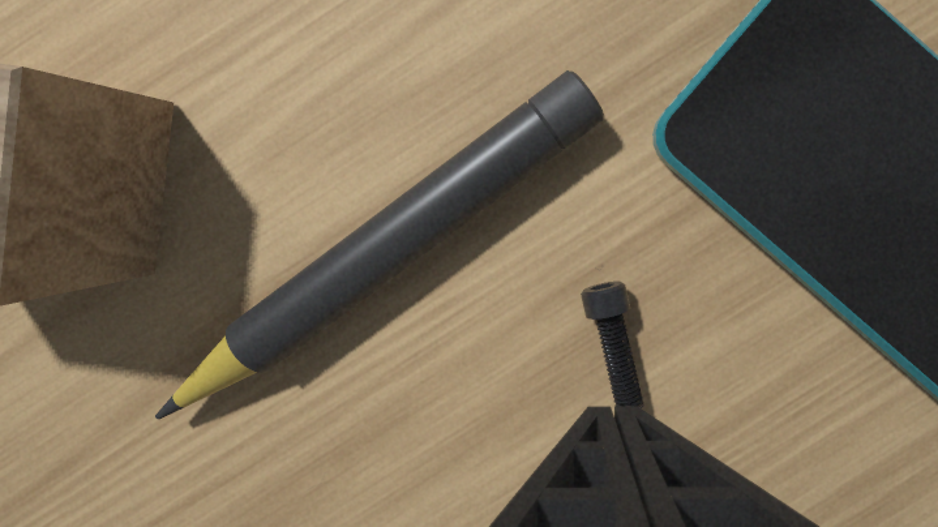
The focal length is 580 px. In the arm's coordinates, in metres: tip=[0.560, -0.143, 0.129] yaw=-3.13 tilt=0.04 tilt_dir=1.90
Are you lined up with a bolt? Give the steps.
Bolt: at (615, 338)
Spot straight below the gripper: (595, 370)
Offset right in the picture ≈ 0.004 m
Offset up in the picture ≈ 0.012 m
Picture right, in the arm's axes = (cos(yaw), sin(yaw)) = (cos(-3.13), sin(-3.13)) = (-1.000, -0.012)
Picture up, in the arm's axes = (-sin(yaw), cos(yaw)) = (0.012, -1.000)
Move = offset right * picture right + offset up * picture up = 0.004 * (-1.000, -0.012) + 0.012 * (0.012, -1.000) = (-0.004, -0.012) m
Target = tip + move = (0.560, -0.143) + (-0.004, -0.012) = (0.556, -0.155) m
Length of the move = sqrt((-0.004)^2 + (-0.012)^2) = 0.013 m
Lined up (within 0.02 m)? 0.013 < 0.02, so yes
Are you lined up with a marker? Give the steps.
Marker: at (395, 238)
Spot straight below the gripper: (595, 370)
Offset right in the picture ≈ -0.052 m
Offset up in the picture ≈ 0.040 m
Picture right, in the arm's axes = (cos(yaw), sin(yaw)) = (cos(-3.13), sin(-3.13)) = (-1.000, -0.012)
Picture up, in the arm's axes = (-sin(yaw), cos(yaw)) = (0.012, -1.000)
Move = offset right * picture right + offset up * picture up = -0.052 * (-1.000, -0.012) + 0.040 * (0.012, -1.000) = (0.052, -0.039) m
Target = tip + move = (0.560, -0.143) + (0.052, -0.039) = (0.612, -0.182) m
Length of the move = sqrt(0.052^2 + (-0.039)^2) = 0.065 m
Lined up (within 0.02 m)? 0.065 >= 0.02, so no
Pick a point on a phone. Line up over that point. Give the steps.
Phone: at (903, 206)
Spot straight below the gripper: (595, 370)
Offset right in the picture ≈ 0.082 m
Offset up in the picture ≈ 0.046 m
Picture right, in the arm's axes = (cos(yaw), sin(yaw)) = (cos(-3.13), sin(-3.13)) = (-1.000, -0.012)
Picture up, in the arm's axes = (-sin(yaw), cos(yaw)) = (0.012, -1.000)
Move = offset right * picture right + offset up * picture up = 0.082 * (-1.000, -0.012) + 0.046 * (0.012, -1.000) = (-0.081, -0.047) m
Target = tip + move = (0.560, -0.143) + (-0.081, -0.047) = (0.479, -0.190) m
Length of the move = sqrt((-0.081)^2 + (-0.047)^2) = 0.094 m
Lined up before the move (within 0.02 m)? 0.094 >= 0.02, so no
